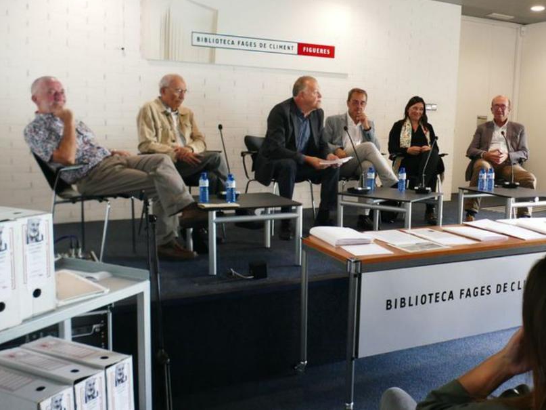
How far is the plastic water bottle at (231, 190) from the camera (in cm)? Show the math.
Opposite edges: (230, 173), (230, 202)
Actual size ≈ 17.2 cm
Size in pixels = 202 - 173 = 29 px
Focal length ≈ 530 px
Depth = focal length · actual size / size in pixels = 530 · 17.2 / 29 = 314.3 cm
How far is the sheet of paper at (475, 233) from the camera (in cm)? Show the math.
Opposite edges: (445, 226), (502, 240)
Actual size ≈ 29.1 cm
Size in pixels = √((502 - 445)² + (240 - 226)²) = 59 px
Depth = focal length · actual size / size in pixels = 530 · 29.1 / 59 = 261.4 cm
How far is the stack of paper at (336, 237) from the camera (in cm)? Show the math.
Opposite edges: (312, 236), (369, 236)
Actual size ≈ 25.5 cm
Size in pixels = 369 - 312 = 57 px
Depth = focal length · actual size / size in pixels = 530 · 25.5 / 57 = 237.1 cm
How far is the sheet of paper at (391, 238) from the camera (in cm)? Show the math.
Opposite edges: (364, 232), (426, 241)
Actual size ≈ 29.5 cm
Size in pixels = √((426 - 364)² + (241 - 232)²) = 63 px
Depth = focal length · actual size / size in pixels = 530 · 29.5 / 63 = 248.2 cm
